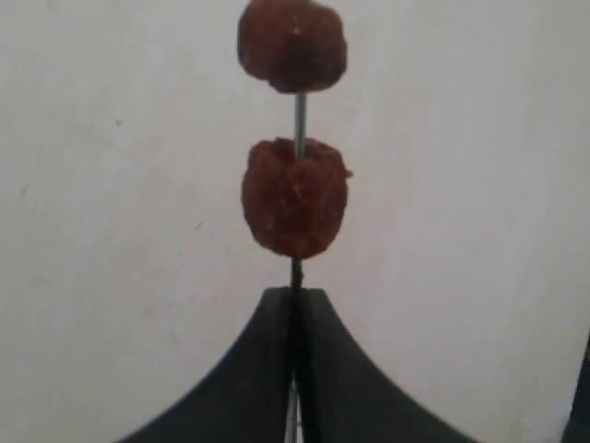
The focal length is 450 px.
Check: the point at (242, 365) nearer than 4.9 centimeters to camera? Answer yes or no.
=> no
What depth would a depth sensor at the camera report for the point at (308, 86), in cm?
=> 9.6 centimeters
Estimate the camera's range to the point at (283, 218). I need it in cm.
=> 9.9 centimeters
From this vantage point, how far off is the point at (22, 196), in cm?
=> 21.5 centimeters
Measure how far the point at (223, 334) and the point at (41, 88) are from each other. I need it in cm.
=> 14.9 centimeters
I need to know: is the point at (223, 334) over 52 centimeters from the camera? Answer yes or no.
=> no
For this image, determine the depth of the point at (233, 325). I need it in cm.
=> 23.6 centimeters
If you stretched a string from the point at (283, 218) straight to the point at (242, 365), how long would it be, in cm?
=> 3.3 centimeters
